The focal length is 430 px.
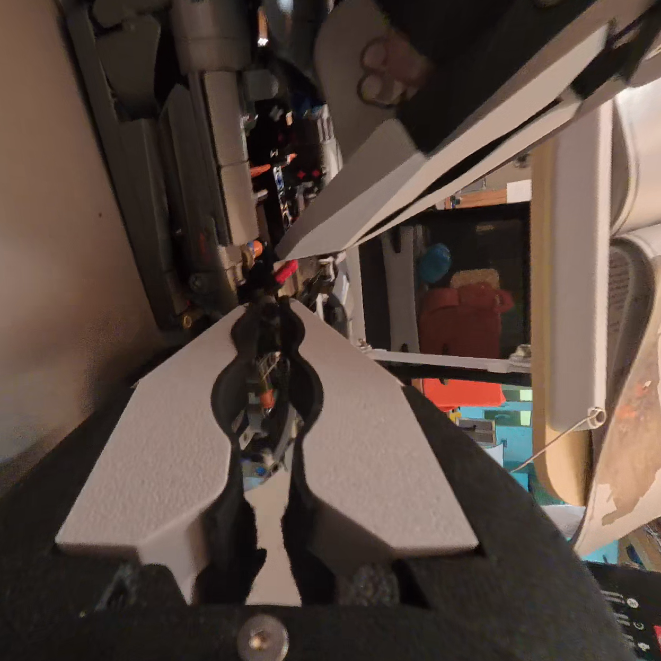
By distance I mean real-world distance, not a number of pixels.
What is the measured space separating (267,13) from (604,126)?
20.8cm

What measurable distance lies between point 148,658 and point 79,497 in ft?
0.099

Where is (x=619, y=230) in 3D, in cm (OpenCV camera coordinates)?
(16.2, -5.7, 28.0)

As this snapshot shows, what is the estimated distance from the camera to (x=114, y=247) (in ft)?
0.446

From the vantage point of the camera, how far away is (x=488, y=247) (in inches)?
50.73

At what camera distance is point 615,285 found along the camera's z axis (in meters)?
0.286

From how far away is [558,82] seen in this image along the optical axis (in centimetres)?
11.5

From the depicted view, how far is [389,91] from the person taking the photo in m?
0.127

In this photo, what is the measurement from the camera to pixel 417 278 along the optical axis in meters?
1.275

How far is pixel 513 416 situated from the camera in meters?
4.896

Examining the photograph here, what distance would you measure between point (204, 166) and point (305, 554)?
0.237 m

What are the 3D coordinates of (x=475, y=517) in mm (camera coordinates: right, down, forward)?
(22, 30, 71)

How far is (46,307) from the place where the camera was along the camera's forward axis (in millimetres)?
109

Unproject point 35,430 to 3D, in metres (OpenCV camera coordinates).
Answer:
(-0.081, 0.027, 0.103)

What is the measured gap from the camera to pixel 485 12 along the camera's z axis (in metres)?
0.105
